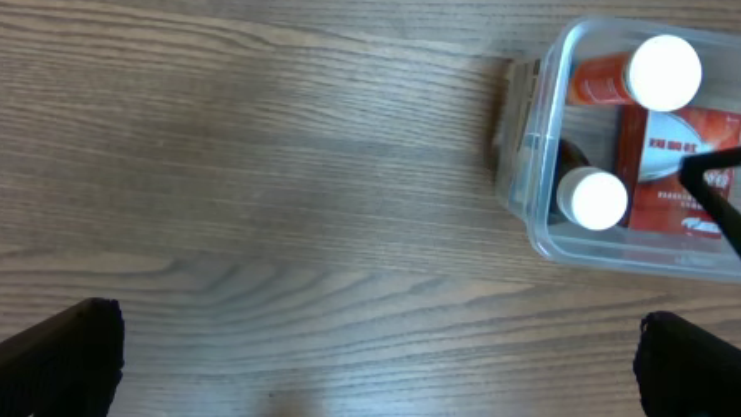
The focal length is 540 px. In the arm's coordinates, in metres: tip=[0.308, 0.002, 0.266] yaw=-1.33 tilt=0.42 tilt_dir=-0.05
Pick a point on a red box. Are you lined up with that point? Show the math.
Red box: pixel (662, 137)
Going straight down, the gripper lands at: (324, 167)
Offset right in the image: about 0.220 m
Offset up in the image: about 0.022 m
Image right, in the arm's axes = (cos(yaw), sin(yaw)) = (cos(-1.33), sin(-1.33)) = (0.238, -0.971)
Image up, in the arm's axes = (-sin(yaw), cos(yaw)) = (0.971, 0.238)
Move = offset right * image right + offset up * image up = 0.220 * (0.238, -0.971) + 0.022 * (0.971, 0.238) = (0.074, -0.208) m
Goal = tip + move = (0.308, 0.002) + (0.074, -0.208) = (0.382, -0.206) m
Length of the move = sqrt(0.074^2 + (-0.208)^2) = 0.221 m
Lined up (within 0.02 m)? 0.221 >= 0.02, so no
